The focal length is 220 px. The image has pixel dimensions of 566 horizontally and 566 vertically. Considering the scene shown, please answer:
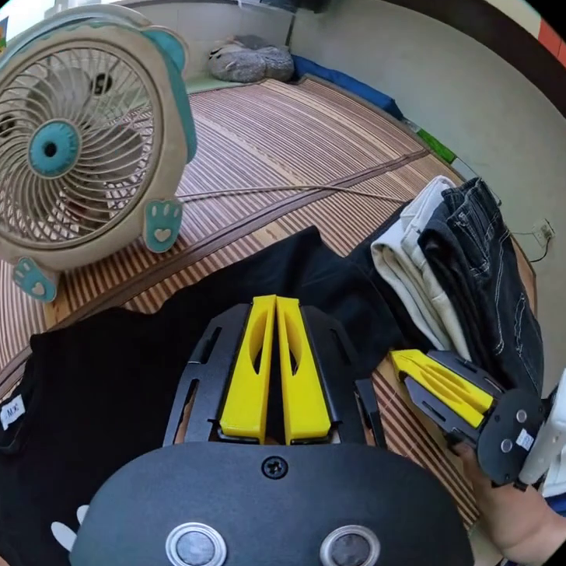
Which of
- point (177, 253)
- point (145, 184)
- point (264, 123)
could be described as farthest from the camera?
point (264, 123)

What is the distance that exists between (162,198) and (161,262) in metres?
0.107

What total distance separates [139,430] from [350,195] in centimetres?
62.4

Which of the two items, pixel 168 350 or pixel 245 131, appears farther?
pixel 245 131

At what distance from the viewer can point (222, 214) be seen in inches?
16.43

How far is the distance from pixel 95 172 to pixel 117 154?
0.039 metres

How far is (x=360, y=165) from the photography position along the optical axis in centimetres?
63.6

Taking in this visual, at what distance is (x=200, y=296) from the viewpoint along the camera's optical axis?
12.16 inches

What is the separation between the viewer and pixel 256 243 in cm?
39.4

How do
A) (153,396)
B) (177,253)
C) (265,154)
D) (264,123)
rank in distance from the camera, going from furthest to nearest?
(264,123)
(265,154)
(177,253)
(153,396)

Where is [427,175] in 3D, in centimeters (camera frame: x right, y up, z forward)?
(62.0, 46.5, 76.5)

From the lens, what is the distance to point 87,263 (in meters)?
0.270

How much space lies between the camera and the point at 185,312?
0.289 metres

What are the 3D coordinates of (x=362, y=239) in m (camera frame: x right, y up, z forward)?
(0.174, 0.097, 0.461)

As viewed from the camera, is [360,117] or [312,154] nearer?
[312,154]

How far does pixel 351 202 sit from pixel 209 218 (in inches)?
13.31

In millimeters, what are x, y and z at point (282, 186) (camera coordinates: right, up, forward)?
(1, 225, 491)

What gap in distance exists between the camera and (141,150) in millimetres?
235

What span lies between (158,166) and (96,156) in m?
0.093

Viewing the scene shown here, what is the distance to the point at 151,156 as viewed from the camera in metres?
0.248

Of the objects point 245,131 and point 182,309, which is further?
point 245,131

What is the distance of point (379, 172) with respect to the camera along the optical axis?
644 mm

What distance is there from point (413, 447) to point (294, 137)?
86.4cm
